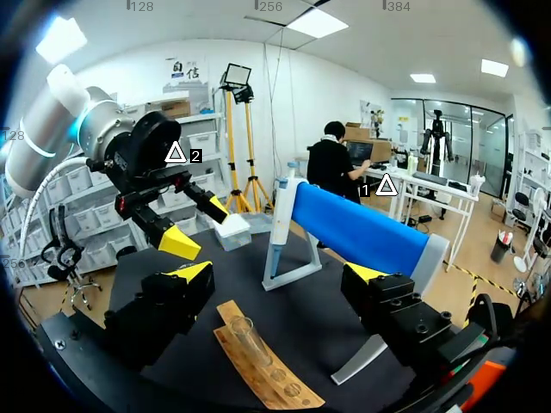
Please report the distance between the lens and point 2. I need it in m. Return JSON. {"result_m": 1.50}
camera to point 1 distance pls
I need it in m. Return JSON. {"result_m": 2.96}
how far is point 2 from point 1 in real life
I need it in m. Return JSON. {"result_m": 3.35}
